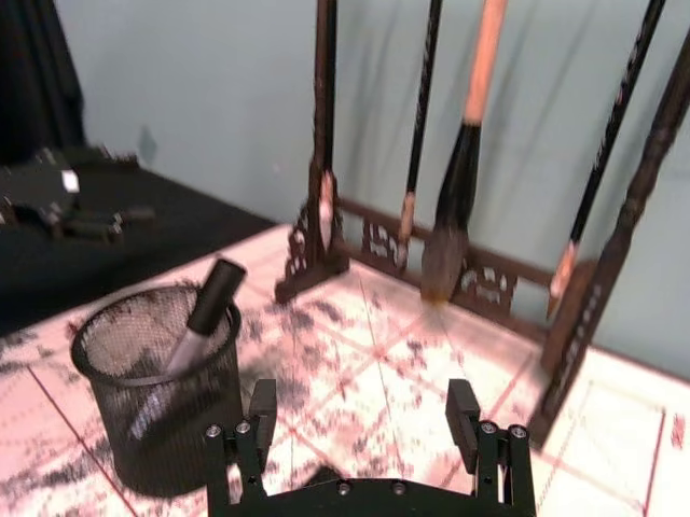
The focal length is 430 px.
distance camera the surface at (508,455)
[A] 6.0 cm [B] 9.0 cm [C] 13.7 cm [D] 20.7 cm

C

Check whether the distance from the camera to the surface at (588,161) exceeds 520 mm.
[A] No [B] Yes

A

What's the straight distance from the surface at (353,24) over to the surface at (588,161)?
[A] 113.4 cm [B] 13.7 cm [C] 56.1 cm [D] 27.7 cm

D

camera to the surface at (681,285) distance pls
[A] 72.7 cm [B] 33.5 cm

B

